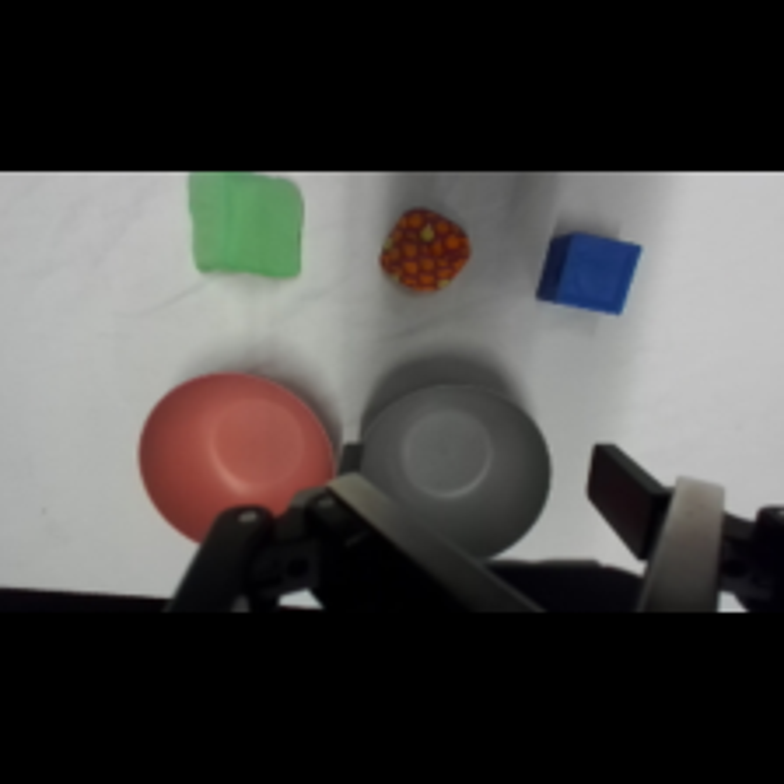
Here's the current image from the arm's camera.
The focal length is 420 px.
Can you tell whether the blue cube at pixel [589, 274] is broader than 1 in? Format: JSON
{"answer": true}
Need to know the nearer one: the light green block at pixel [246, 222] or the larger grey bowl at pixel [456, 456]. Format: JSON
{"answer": "light green block"}
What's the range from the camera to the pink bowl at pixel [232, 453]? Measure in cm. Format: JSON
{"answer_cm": 42.9}
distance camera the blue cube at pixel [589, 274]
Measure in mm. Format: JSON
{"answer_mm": 336}
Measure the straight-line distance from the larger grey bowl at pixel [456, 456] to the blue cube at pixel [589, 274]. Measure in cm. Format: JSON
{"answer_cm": 20.4}
